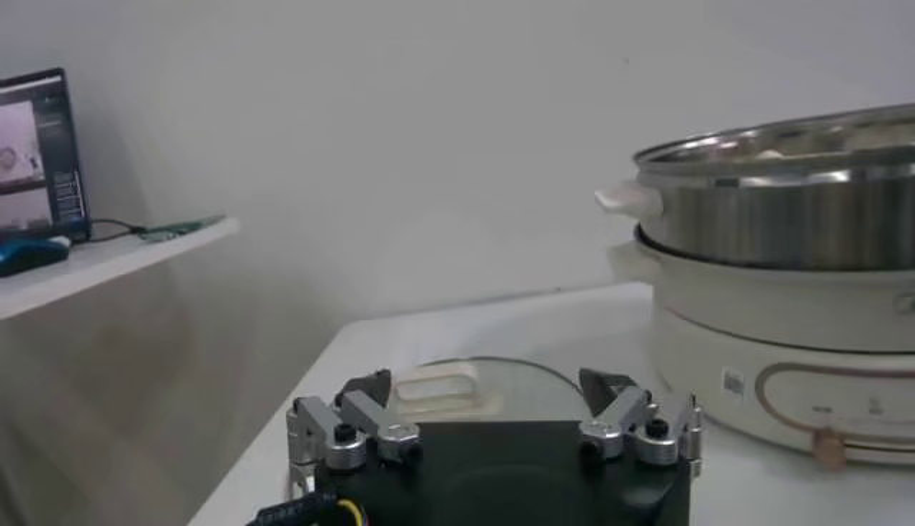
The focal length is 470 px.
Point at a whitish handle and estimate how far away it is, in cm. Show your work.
Location: (631, 199)
Edge pixels: (596, 200), (661, 200)
Size in pixels = 661 - 596 = 65 px
Real size ~ 5.3 cm
Distance from the camera = focal length * real size / size in pixels = 470 * 5.3 / 65 = 38.3 cm
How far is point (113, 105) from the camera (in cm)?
73.2
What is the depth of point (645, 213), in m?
0.385
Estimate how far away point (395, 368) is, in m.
0.600
